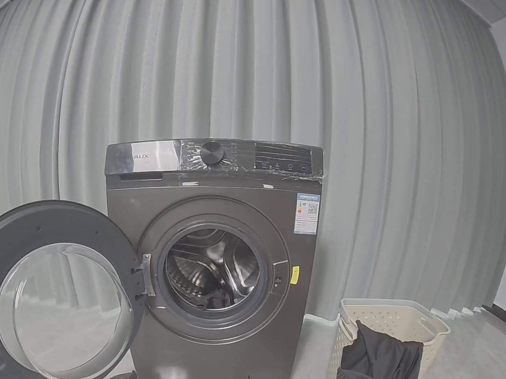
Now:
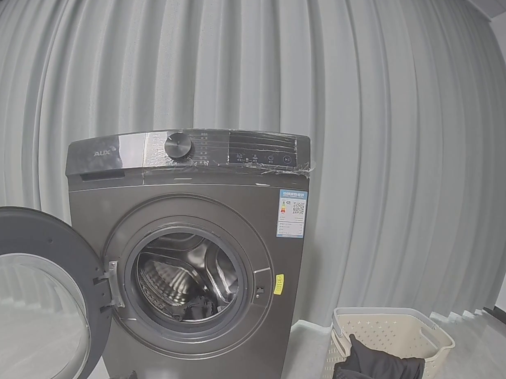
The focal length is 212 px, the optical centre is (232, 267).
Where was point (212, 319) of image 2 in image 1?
[233, 308]
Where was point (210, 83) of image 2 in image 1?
[226, 91]
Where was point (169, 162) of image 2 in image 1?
[203, 167]
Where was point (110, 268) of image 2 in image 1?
[144, 260]
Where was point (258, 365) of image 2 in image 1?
[274, 350]
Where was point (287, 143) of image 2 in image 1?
[304, 153]
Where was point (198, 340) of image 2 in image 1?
[221, 326]
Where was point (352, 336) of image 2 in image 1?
[358, 321]
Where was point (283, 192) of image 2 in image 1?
[300, 195]
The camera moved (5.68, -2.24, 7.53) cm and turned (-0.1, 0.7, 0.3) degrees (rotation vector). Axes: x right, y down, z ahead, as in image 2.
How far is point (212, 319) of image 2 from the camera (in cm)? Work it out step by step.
Same point in image 1: (233, 308)
Lens distortion: small
Without the rotation = (233, 308) rotated by (0.1, -0.7, -0.3) degrees = (231, 308)
Shift in x = 231 - 212 = 19 px
Pixels from centre = 231 - 232 = -1 px
Depth = (focal length * move right - pixels from centre * move ahead) / shift = (212 * 5.68 - (-1) * 7.53) / 19 = (1204.16 - (-7.53)) / 19 = 1211.69 / 19 = 63.8 cm
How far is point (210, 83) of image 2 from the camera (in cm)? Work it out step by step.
Same point in image 1: (226, 91)
Lens distortion: too large to triangulate
Depth by eye ~ 77.2 cm
